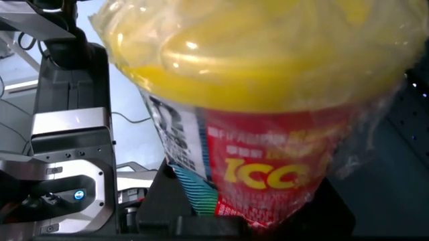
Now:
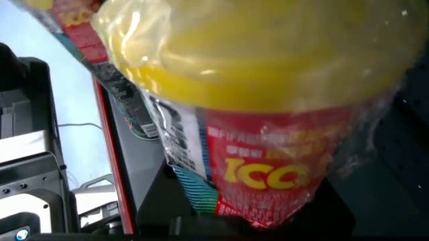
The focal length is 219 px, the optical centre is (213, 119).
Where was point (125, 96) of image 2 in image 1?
hidden
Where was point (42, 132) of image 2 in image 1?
[101, 108]
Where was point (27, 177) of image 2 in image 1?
[85, 146]
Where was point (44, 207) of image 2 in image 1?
[99, 173]
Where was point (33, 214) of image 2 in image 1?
[91, 178]
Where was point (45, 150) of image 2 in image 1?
[103, 124]
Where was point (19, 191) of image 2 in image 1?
[78, 157]
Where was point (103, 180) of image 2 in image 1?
[127, 166]
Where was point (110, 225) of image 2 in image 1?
[129, 210]
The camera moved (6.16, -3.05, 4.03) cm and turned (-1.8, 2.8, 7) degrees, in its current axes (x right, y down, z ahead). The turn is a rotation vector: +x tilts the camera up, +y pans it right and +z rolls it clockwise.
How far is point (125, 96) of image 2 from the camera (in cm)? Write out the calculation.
Match in image 1: hidden, so can't triangulate
Depth ≈ 18.5 cm
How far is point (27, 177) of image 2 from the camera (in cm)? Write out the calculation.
Match in image 1: (85, 146)
Lens distortion: small
Corrected for the turn = (85, 146) rotated by (1.8, -2.8, -7) degrees = (75, 156)
Disparity in x = 75 − 27 = 48 px
Pixels from centre = 75 − 213 = -138 px
Depth = (focal length × move right − pixels from centre × move ahead) ÷ disparity = (219 × 6.16 − (-138) × 4.03) ÷ 48 = (1349.04 − (-556.14)) ÷ 48 = 1905.18 ÷ 48 = 39.7 cm
